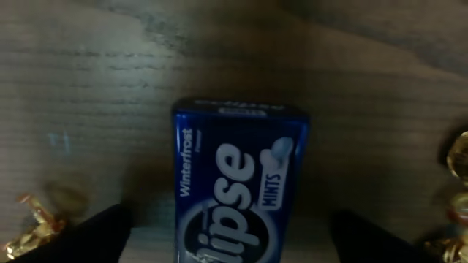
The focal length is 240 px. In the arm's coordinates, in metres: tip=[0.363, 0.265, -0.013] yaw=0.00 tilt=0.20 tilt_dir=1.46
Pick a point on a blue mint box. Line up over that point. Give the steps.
Blue mint box: pixel (238, 197)
Spot straight below the gripper: (233, 207)
Error right in the image: about 0.001 m
Error up in the image: about 0.020 m
Image right, in the arm's axes = (cos(yaw), sin(yaw)) = (cos(0.00), sin(0.00)) = (1.000, 0.000)
Image up, in the arm's axes = (-sin(yaw), cos(yaw)) = (0.000, 1.000)
Move = error right * image right + error up * image up = 0.001 * (1.000, 0.000) + 0.020 * (0.000, 1.000) = (0.001, 0.020) m
New position = tip + move = (0.363, 0.265) + (0.001, 0.020) = (0.364, 0.285) m
Length of the move = sqrt(0.001^2 + 0.020^2) = 0.02002 m
Lined up already (within 0.02 m)? 0.02002 >= 0.02, so no
